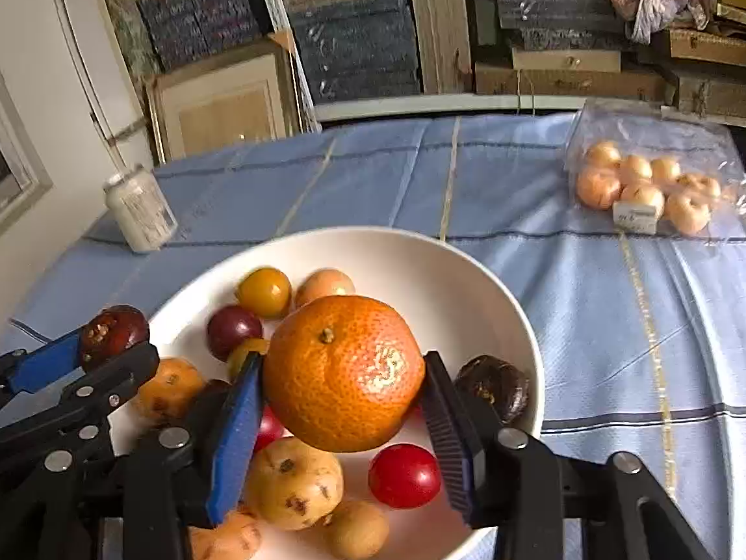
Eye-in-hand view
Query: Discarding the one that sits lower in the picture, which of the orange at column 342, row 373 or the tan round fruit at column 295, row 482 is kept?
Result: the orange
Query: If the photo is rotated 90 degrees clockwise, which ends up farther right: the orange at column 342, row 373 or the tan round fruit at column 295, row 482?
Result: the orange
